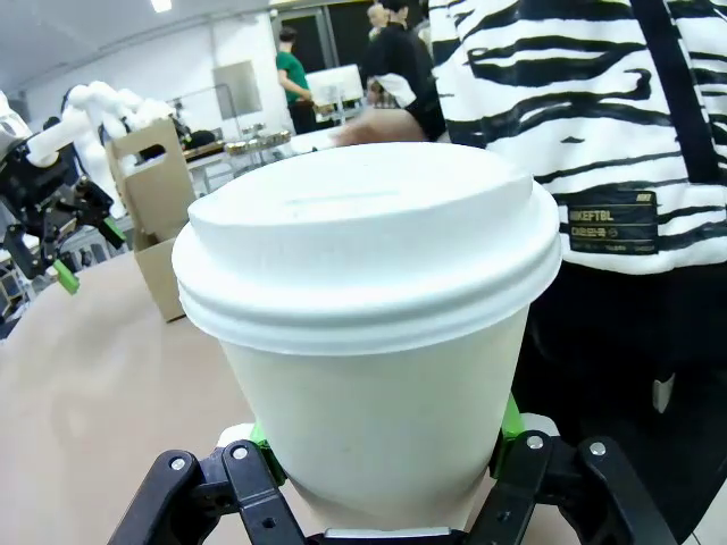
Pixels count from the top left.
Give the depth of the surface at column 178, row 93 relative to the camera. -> 4942 mm from the camera.
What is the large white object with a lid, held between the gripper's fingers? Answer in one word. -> Cup
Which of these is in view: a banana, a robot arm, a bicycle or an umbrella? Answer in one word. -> Arm
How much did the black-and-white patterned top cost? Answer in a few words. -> Can't tell from the photo
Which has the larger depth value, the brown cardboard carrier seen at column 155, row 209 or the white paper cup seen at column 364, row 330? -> The brown cardboard carrier.
